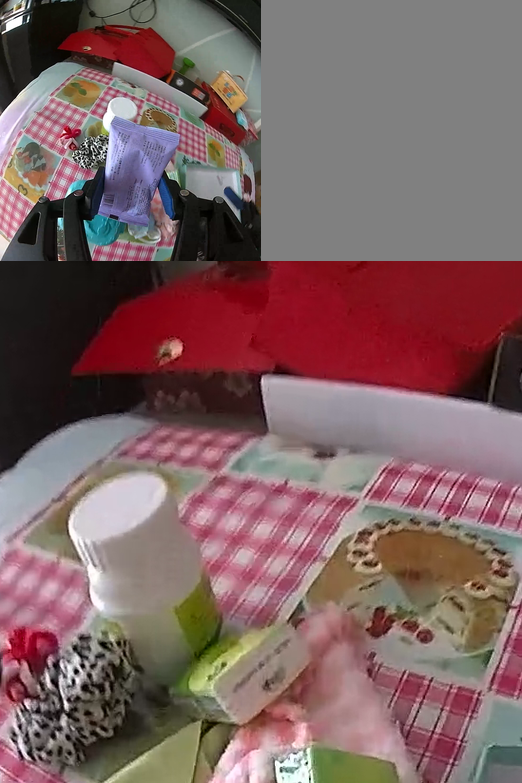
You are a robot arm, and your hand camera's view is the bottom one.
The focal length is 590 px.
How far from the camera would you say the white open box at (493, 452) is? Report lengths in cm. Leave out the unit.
42.6
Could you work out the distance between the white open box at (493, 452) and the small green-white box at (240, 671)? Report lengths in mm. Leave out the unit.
289
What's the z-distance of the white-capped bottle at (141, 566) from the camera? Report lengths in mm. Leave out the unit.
257
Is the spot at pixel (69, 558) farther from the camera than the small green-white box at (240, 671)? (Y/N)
Y
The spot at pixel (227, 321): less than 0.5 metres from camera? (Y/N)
N
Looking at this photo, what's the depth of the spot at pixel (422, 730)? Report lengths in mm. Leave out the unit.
248
